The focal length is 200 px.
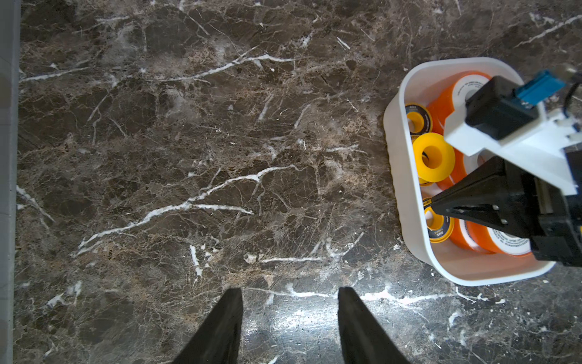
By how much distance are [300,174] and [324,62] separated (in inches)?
6.60

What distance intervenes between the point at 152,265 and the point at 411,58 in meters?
0.473

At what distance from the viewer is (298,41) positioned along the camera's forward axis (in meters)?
0.316

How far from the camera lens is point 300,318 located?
267mm

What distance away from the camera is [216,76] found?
30.3 cm

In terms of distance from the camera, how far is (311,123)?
300mm

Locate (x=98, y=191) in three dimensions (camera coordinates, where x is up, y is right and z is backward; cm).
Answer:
(-1.2, -25.8, -27.5)

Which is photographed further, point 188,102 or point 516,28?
point 516,28

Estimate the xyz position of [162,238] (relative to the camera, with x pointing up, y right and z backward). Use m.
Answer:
(-0.071, -0.168, -0.271)

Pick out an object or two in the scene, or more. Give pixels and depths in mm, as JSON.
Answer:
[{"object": "solid yellow spool", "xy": [434, 156], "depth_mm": 262}, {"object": "orange-rimmed white spool", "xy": [504, 242], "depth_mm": 236}]

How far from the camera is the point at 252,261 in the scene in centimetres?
27.3

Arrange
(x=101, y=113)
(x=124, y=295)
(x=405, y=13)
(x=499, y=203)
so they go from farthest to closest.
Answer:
(x=405, y=13) → (x=101, y=113) → (x=124, y=295) → (x=499, y=203)

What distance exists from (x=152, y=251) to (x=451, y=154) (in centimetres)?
40.1

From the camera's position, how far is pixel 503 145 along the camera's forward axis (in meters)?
0.151

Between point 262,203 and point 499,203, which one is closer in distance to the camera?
point 499,203

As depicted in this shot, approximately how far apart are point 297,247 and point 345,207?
0.275 feet

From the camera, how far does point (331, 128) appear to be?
30.1cm

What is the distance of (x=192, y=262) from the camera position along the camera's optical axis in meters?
0.269
